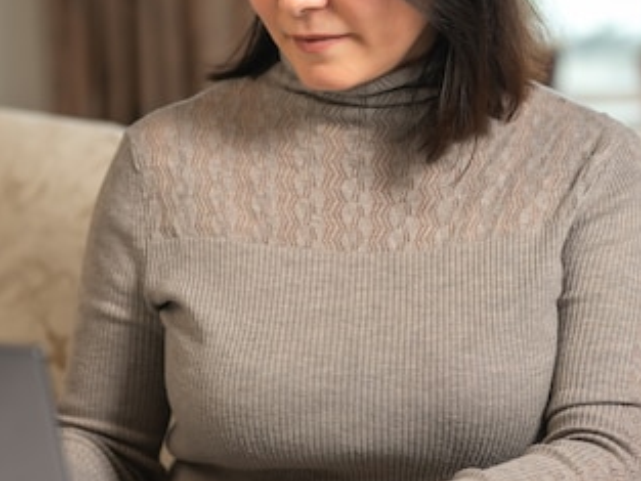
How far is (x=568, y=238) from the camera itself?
1398 mm

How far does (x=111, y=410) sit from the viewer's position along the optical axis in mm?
1469

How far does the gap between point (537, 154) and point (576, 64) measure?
330 centimetres

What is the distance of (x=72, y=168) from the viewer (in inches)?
79.5

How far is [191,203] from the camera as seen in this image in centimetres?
147

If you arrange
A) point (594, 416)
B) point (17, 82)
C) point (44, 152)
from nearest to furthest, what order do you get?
point (594, 416)
point (44, 152)
point (17, 82)

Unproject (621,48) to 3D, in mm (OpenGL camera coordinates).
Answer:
(776, 497, -4626)

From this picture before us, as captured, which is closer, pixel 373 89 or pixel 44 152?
pixel 373 89

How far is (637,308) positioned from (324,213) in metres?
0.26

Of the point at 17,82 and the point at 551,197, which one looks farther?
the point at 17,82

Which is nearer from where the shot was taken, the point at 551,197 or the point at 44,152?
the point at 551,197

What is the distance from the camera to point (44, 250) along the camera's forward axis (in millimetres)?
2006

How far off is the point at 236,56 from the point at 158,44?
2.97 meters

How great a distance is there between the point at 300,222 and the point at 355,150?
8 cm

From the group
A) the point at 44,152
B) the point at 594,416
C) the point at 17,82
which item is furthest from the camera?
the point at 17,82

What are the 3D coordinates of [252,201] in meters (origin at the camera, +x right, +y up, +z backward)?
(-0.06, 0.03, -1.46)

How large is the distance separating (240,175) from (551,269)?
0.27 m

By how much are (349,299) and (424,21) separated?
0.23 meters

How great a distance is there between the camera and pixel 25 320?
1998mm

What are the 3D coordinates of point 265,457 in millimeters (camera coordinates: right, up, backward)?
(-44, -172, -1402)

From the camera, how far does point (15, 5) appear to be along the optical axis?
455 cm

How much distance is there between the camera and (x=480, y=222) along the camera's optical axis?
141 centimetres

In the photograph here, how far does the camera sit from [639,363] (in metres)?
1.33
